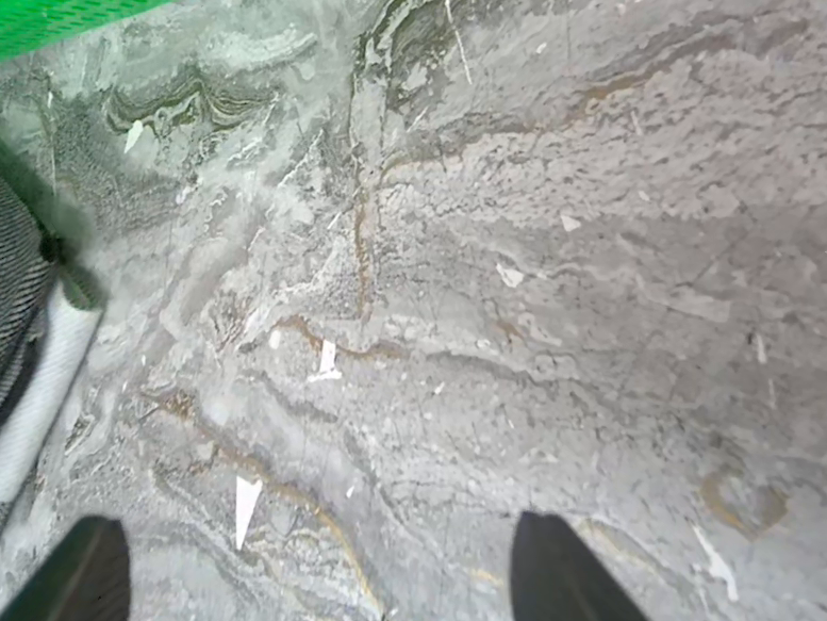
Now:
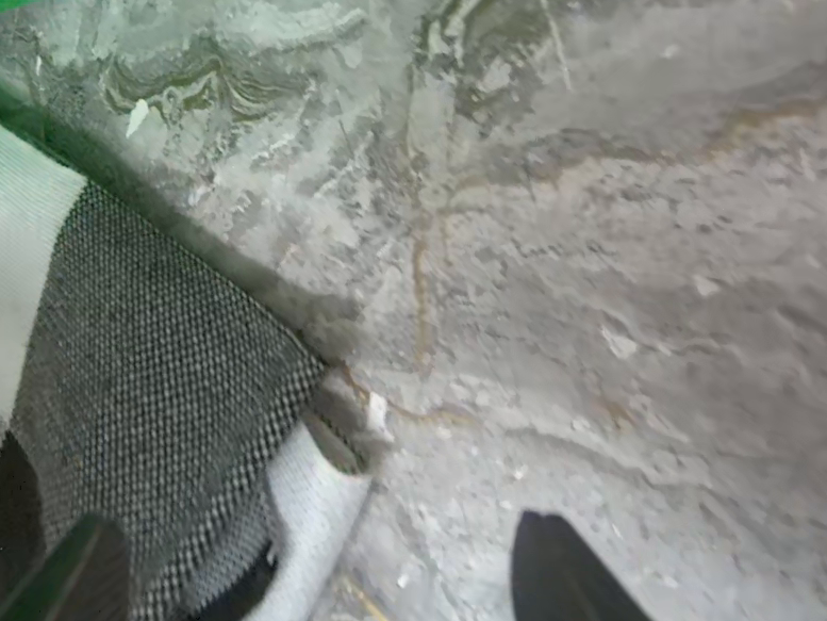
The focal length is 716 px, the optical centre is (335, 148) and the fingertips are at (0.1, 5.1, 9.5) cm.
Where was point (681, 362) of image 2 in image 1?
[554, 284]
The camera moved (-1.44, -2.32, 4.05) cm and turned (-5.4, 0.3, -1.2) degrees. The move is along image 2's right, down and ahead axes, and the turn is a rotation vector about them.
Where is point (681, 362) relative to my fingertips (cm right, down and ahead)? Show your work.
In image 1: (554, 284)
Lens distortion: small
Without the rotation = (554, 284) rotated by (5.4, -0.3, 1.2) degrees = (545, 219)
Shift in y = 219 - 362 = -143 px
Pixels from centre = 219 - 148 = 71 px
Depth = (focal length * move down - pixels from centre * move ahead) / shift = (716 * (-2.32) - 71 * 4.05) / (-143) = (-1661.12 - 287.55) / (-143) = -1948.67 / (-143) = 13.6 cm
Right of the camera ≈ 6.6 cm
Down from the camera ≈ 3.8 cm
From the fingertips = (right, down, depth) - fingertips = (6.6, 3.8, 13.6) - (0.1, 5.1, 9.5) = (6.5, -1.3, 4.1) cm
Would closing now pinch that exact spot? no
